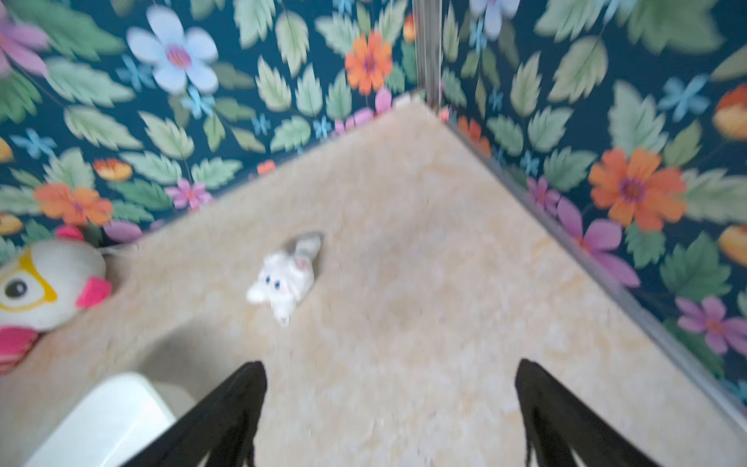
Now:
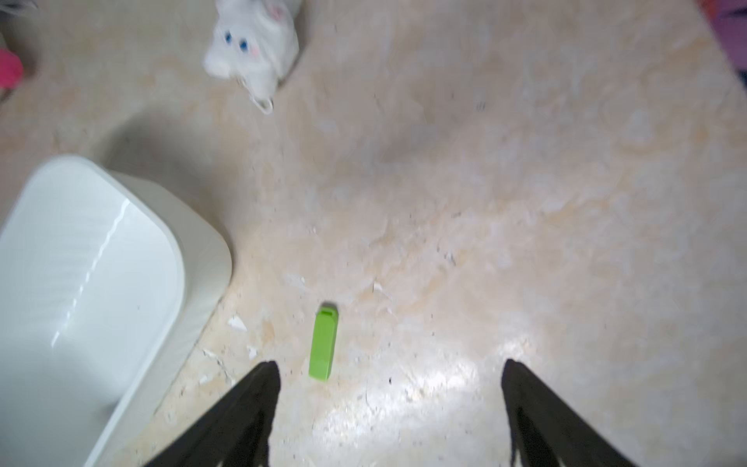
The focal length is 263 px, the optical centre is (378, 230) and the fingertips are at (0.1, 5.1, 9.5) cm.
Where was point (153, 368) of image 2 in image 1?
out of view
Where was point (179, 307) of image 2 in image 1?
out of view
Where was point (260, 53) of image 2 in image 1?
[287, 289]
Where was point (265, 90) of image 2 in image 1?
[286, 312]
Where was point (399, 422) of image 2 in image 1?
out of view
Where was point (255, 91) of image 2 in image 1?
[278, 313]
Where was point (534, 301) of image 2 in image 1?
out of view
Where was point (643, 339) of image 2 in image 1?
out of view
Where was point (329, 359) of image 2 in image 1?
out of view
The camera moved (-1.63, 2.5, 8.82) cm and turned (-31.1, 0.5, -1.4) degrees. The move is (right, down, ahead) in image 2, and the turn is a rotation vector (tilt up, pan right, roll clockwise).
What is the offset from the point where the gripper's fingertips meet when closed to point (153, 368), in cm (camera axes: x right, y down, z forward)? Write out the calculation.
Match in image 1: out of view, so can't triangulate
Depth by eye ≈ 19.9 cm
Right of the camera ≈ -17.1 cm
Down from the camera ≈ 9.9 cm
Offset = (right, down, depth) − fingertips = (-17.1, 9.9, 19.9) − (0.1, 5.1, 9.5) = (-17.2, 4.8, 10.4) cm
Is that point where the fingertips would close? no
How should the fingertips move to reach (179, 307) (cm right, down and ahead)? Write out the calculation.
Match in image 1: out of view, so can't triangulate
Depth by eye ≈ 18.7 cm
Right of the camera ≈ -14.3 cm
Down from the camera ≈ 5.2 cm
Offset = (right, down, depth) − fingertips = (-14.3, 5.2, 18.7) − (0.1, 5.1, 9.5) = (-14.4, 0.1, 9.2) cm
Is that point where the fingertips would close? no
